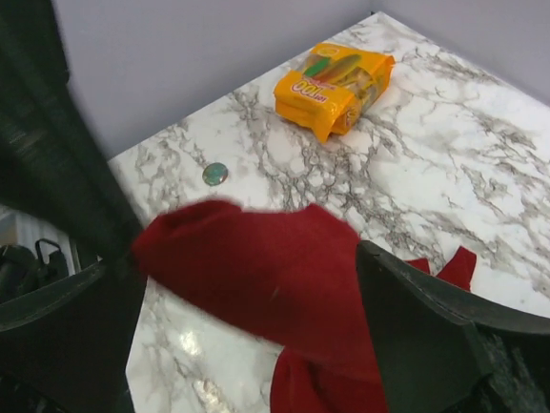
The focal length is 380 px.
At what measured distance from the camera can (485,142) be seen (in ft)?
1.796

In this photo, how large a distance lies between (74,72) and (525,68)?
71.4 cm

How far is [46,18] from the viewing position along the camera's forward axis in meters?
0.083

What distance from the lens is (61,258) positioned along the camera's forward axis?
0.585m

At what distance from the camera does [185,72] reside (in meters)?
0.702

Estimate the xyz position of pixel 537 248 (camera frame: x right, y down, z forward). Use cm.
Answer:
(31.3, 5.0, 45.1)

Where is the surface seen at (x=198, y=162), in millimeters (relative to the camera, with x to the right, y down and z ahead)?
(-134, -77, 654)

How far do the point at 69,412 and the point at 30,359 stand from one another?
0.077 ft

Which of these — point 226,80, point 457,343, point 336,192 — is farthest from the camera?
point 226,80

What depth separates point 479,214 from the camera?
0.490 metres

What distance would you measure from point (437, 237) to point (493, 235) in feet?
0.213

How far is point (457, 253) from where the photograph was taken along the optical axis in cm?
45.1

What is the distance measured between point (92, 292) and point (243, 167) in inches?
20.93

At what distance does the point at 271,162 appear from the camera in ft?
2.022

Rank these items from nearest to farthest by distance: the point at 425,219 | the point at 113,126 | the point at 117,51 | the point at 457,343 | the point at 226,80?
the point at 457,343 < the point at 425,219 < the point at 117,51 < the point at 113,126 < the point at 226,80

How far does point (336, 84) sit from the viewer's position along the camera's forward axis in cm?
58.8

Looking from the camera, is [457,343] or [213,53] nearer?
[457,343]

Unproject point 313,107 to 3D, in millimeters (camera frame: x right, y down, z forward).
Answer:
(59, -155, 583)

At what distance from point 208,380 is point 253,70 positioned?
1.928 feet

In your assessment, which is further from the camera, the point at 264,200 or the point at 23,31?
the point at 264,200

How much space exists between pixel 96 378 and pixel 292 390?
1.065 feet

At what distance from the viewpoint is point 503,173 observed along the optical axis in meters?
0.514

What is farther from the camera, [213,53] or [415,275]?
[213,53]
